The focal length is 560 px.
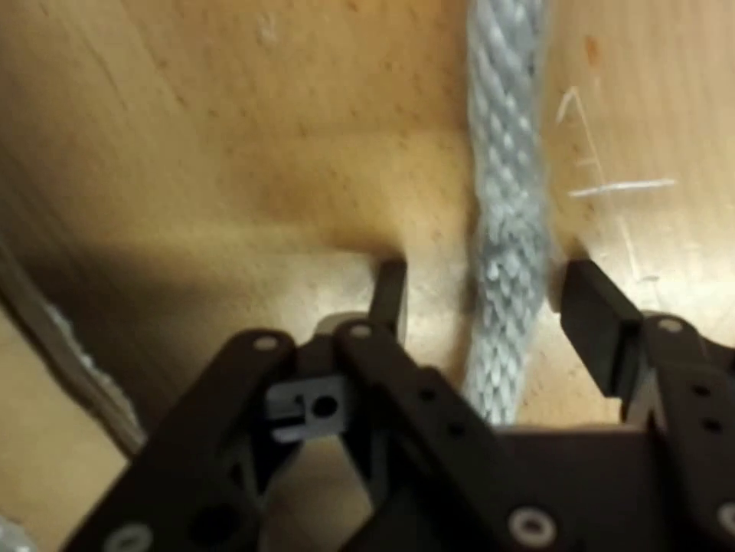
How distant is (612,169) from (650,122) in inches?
0.57

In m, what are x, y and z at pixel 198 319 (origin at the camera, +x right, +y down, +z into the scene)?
(-0.049, 0.013, 0.166)

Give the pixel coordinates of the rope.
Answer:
[507,153]

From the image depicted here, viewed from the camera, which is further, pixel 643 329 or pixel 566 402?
pixel 566 402

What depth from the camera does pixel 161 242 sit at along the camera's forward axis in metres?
0.15

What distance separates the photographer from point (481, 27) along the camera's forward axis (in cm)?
12.6

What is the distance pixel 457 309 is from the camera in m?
0.17

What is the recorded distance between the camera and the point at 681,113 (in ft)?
0.46

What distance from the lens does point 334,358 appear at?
12.0 centimetres

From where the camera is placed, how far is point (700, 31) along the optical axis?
0.13 m

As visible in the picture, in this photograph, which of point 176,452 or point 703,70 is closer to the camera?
point 176,452

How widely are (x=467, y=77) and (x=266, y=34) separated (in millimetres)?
48

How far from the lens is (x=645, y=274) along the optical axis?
0.16m

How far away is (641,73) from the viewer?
13.7cm

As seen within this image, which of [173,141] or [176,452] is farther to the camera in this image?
[173,141]

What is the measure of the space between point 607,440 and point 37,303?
0.15m

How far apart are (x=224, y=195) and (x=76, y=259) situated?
0.147 ft

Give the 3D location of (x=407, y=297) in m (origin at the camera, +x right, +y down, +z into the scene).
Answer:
(0.012, 0.006, 0.162)
